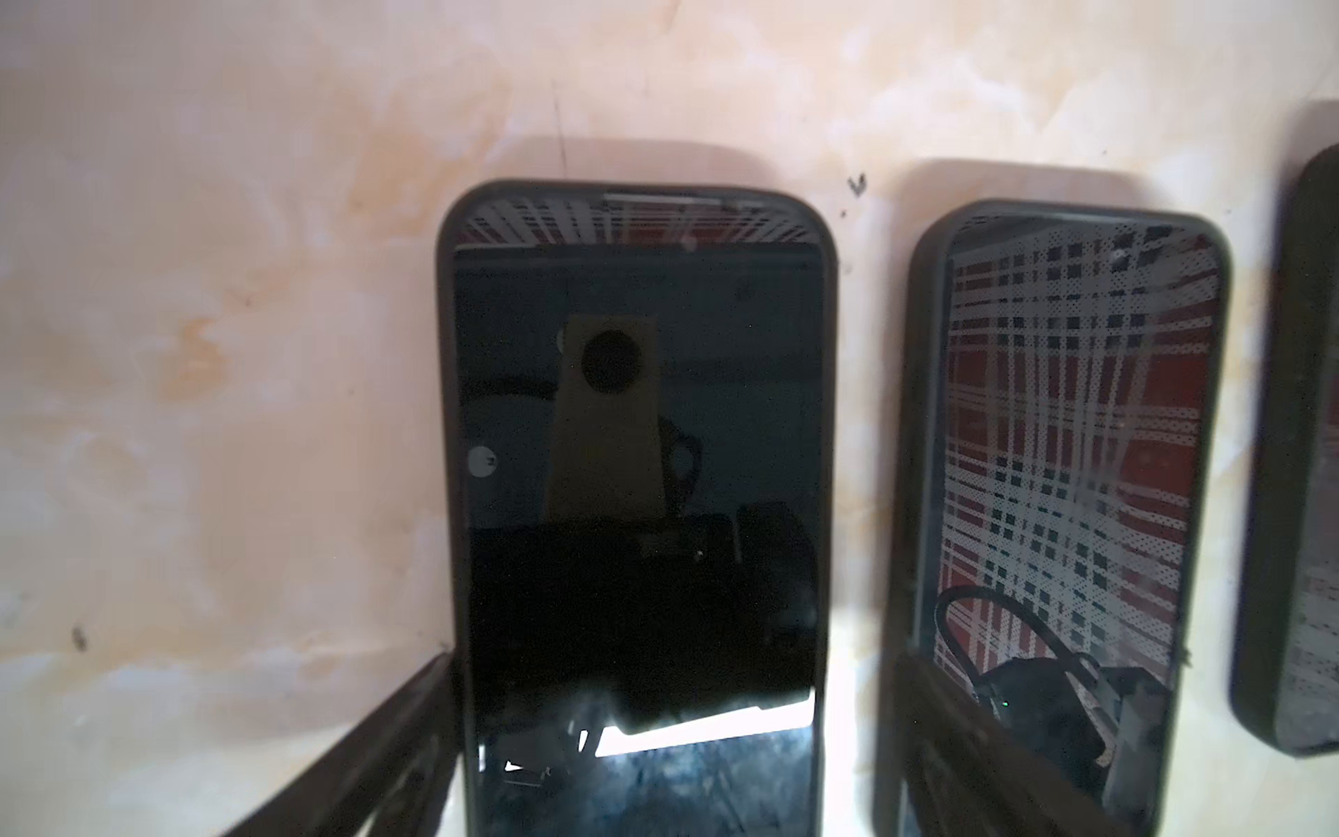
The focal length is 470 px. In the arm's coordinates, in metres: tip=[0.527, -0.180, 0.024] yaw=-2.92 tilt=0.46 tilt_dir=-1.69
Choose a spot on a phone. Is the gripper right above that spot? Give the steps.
Phone: pixel (653, 716)
Where the gripper would land: (672, 684)
Error right in the image ~ -0.003 m
Error up in the image ~ -0.006 m
Image right, in the arm's axes = (cos(yaw), sin(yaw)) = (cos(-2.92), sin(-2.92)) = (-0.976, -0.220)
Image up, in the arm's axes = (-sin(yaw), cos(yaw)) = (0.220, -0.976)
Move = error right * image right + error up * image up = -0.003 * (-0.976, -0.220) + (-0.006) * (0.220, -0.976) = (0.002, 0.007) m
Target = tip + move = (0.527, -0.180) + (0.002, 0.007) = (0.529, -0.173) m
Distance to move = sqrt(0.002**2 + 0.007**2) = 0.007 m
Lined up (within 0.02 m)? 0.007 < 0.02, so yes
